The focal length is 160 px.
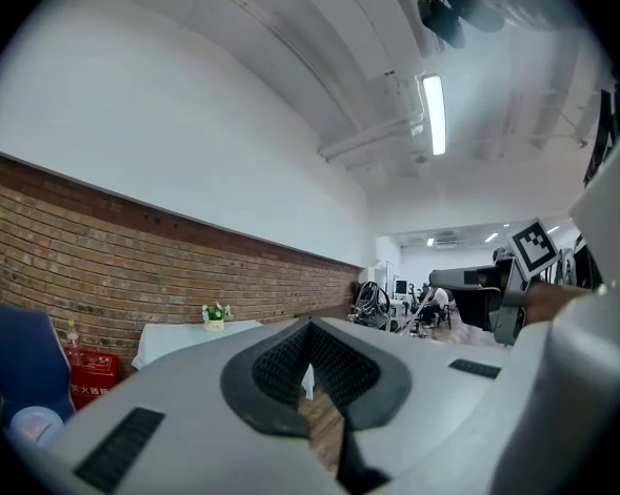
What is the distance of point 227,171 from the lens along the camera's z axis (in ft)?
3.151

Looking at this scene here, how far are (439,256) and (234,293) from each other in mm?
7042

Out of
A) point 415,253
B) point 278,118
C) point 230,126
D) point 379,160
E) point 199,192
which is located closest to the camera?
point 199,192

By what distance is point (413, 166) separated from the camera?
7.939 feet

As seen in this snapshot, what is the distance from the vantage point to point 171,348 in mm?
511

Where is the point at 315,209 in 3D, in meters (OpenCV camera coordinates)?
(0.060, -0.425, 1.745)

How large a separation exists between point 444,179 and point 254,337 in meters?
3.757

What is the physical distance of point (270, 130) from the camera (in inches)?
49.18

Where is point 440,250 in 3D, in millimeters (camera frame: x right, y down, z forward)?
(5157, 162, 5306)

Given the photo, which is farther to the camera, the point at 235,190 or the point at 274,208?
the point at 274,208

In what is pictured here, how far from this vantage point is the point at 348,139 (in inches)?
63.62

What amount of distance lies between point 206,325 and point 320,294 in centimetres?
141.3

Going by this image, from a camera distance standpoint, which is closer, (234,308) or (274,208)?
(234,308)

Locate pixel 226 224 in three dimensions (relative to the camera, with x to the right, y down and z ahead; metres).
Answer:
(-0.547, -0.151, 0.963)

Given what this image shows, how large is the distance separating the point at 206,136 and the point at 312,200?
3.851 ft

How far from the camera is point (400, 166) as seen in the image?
2498 millimetres

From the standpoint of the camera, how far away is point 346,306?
2.262 metres

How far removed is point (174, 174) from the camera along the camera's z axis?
68.6 cm

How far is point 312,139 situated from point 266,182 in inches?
42.69

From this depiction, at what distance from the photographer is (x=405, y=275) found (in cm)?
592.0

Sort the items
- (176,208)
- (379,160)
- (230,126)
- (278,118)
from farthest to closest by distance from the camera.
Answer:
(379,160) → (278,118) → (230,126) → (176,208)

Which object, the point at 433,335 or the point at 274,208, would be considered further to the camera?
the point at 433,335

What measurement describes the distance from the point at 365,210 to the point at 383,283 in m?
1.809
